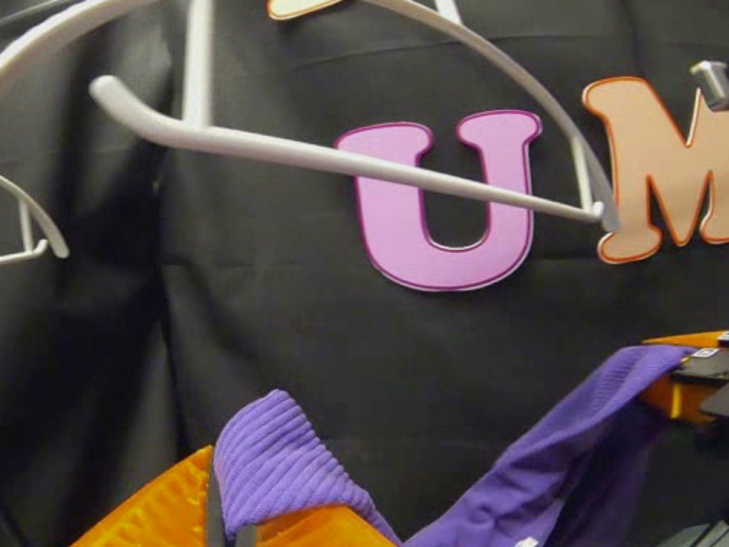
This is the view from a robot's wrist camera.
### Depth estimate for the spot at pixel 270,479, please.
The camera is 106 millimetres from the spot at pixel 270,479.

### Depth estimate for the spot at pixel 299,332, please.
The camera is 702 millimetres from the spot at pixel 299,332.

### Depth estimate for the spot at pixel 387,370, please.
The camera is 674 millimetres from the spot at pixel 387,370.

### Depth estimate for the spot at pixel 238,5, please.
The camera is 641 millimetres from the spot at pixel 238,5.

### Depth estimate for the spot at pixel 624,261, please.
The camera is 580 millimetres from the spot at pixel 624,261.

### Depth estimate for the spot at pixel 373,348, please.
The camera is 675 millimetres from the spot at pixel 373,348.

